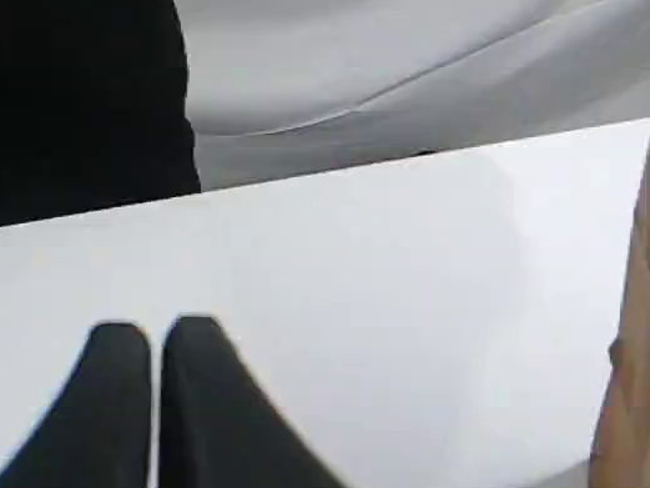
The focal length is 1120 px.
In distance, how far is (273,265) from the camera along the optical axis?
0.659 m

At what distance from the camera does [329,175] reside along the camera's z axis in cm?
73.6

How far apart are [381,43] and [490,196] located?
2.538ft

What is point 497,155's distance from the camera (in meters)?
0.764

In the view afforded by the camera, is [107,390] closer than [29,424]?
Yes

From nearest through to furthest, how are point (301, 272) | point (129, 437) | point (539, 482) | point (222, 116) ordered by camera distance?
point (129, 437), point (539, 482), point (301, 272), point (222, 116)

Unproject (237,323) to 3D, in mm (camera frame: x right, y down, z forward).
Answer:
(-47, 43, 617)

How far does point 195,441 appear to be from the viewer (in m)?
0.091

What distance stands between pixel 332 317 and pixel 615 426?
0.623ft

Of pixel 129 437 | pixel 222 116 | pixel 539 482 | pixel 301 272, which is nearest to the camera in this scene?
pixel 129 437

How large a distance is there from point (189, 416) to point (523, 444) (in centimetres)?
48.2

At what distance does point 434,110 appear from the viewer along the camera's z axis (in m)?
1.573

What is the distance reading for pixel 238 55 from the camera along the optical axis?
1.376 m

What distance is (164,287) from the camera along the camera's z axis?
2.091ft

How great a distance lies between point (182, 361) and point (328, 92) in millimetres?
1382

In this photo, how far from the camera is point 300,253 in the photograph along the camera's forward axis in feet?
2.195

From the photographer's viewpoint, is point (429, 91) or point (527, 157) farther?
point (429, 91)

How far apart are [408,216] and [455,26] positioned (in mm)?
849

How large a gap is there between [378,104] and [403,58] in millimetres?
70

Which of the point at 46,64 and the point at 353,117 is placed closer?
the point at 46,64

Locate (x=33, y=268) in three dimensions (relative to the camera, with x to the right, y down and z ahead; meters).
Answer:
(-0.170, 0.016, 0.646)

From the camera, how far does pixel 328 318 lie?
2.051 feet

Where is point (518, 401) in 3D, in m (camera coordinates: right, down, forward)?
(0.092, 0.075, 0.583)
